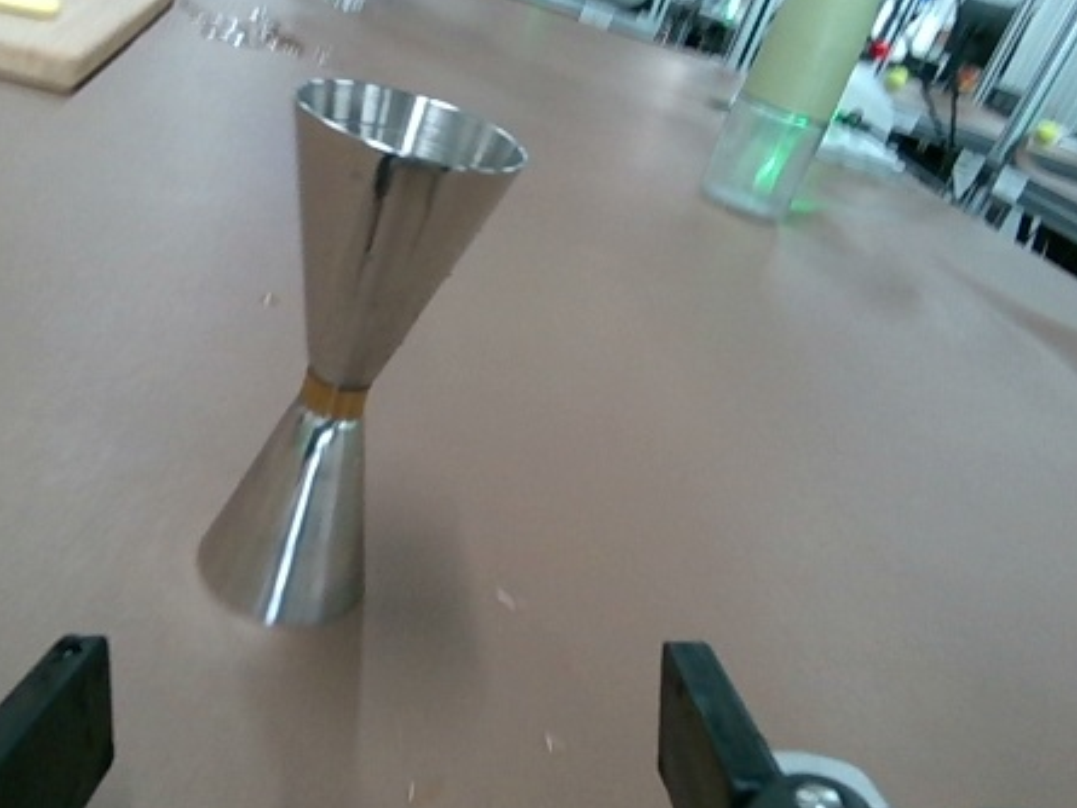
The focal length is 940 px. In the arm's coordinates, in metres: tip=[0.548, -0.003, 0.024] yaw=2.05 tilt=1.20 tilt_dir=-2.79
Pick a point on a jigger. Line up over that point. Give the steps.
Jigger: pixel (405, 172)
Where the gripper would land: (345, 777)
Error right in the picture ~ -0.019 m (measured in the arm's xy plane; from this camera angle, the point appears right of the landing spot)
Error up in the picture ~ 0.038 m
Picture right, in the arm's axes = (cos(yaw), sin(yaw)) = (cos(2.05), sin(2.05)) = (-0.461, 0.887)
Picture up, in the arm's axes = (-sin(yaw), cos(yaw)) = (-0.887, -0.461)
Move = error right * picture right + error up * picture up = -0.019 * (-0.461, 0.887) + 0.038 * (-0.887, -0.461) = (-0.025, -0.034) m
Target = tip + move = (0.548, -0.003) + (-0.025, -0.034) = (0.523, -0.037) m
Length of the move = sqrt((-0.025)**2 + (-0.034)**2) = 0.042 m
Lined up before moving (within 0.02 m)? 0.042 >= 0.02, so no
